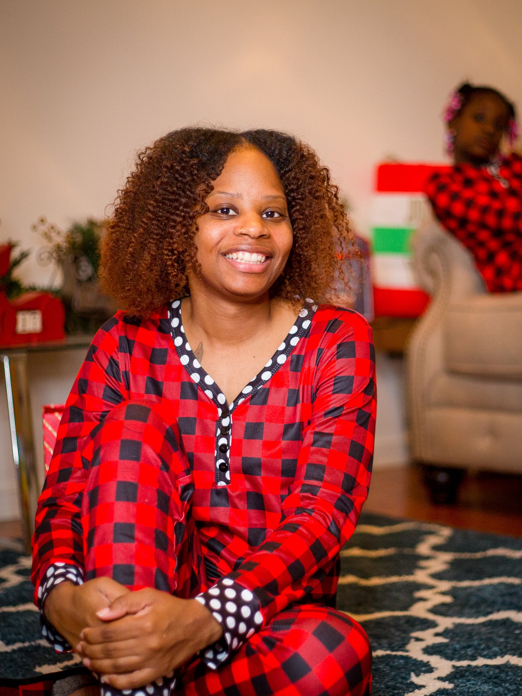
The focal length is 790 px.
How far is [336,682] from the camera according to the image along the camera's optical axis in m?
0.87

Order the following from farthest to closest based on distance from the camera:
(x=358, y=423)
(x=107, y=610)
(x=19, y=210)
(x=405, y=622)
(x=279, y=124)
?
1. (x=279, y=124)
2. (x=19, y=210)
3. (x=405, y=622)
4. (x=358, y=423)
5. (x=107, y=610)

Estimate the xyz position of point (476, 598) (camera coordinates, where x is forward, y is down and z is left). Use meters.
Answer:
(1.66, 0.53, -0.45)

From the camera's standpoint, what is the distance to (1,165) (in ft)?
7.77

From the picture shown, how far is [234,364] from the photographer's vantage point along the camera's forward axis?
117 cm

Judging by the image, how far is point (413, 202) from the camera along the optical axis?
3156 mm

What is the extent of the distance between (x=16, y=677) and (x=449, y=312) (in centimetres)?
170

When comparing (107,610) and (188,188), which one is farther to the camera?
(188,188)

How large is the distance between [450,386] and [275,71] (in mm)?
1336

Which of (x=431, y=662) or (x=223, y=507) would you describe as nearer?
(x=223, y=507)

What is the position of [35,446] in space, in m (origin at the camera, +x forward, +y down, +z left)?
(2.14, 0.26, 0.61)

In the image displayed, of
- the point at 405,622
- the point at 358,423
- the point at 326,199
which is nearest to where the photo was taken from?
the point at 358,423

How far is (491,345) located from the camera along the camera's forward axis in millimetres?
2338

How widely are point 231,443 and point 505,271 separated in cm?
165

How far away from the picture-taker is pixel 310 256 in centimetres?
129

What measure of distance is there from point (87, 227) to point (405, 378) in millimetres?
1359

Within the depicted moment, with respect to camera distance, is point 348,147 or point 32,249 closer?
point 32,249

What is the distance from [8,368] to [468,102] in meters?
1.87

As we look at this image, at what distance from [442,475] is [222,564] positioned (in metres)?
1.59

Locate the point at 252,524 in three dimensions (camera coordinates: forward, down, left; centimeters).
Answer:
(110, 24, 1)

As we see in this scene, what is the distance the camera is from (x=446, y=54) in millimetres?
3445

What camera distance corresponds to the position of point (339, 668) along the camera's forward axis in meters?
0.88

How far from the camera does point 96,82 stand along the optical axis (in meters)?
2.52
